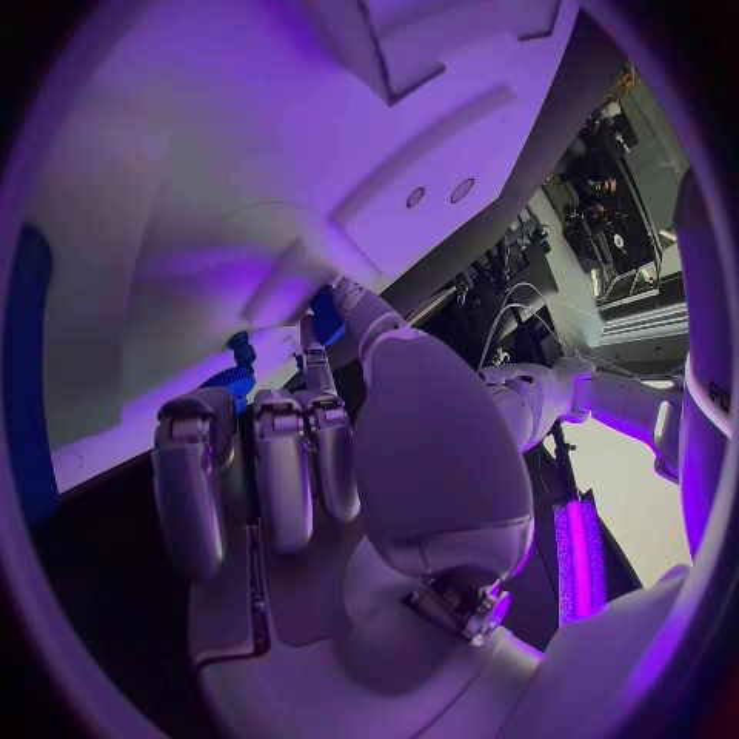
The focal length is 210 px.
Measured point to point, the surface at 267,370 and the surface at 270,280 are 13.1 cm apart.
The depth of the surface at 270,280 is 9.4 cm.
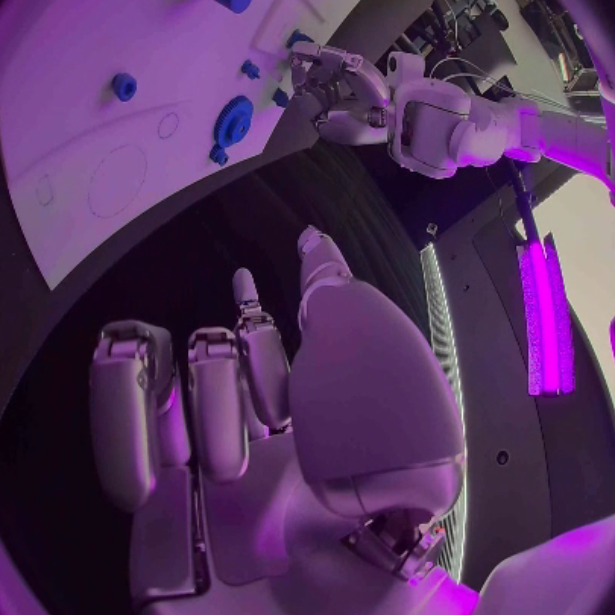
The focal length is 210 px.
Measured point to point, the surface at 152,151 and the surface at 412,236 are 316.2 cm apart.
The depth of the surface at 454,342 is 160.1 cm.
